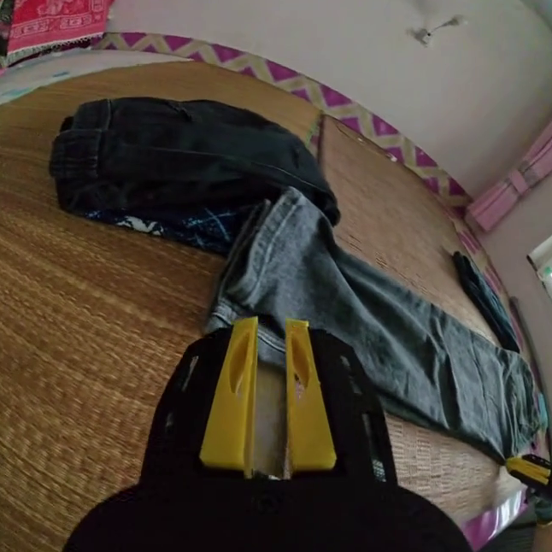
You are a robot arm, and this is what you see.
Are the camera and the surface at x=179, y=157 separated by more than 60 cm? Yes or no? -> no
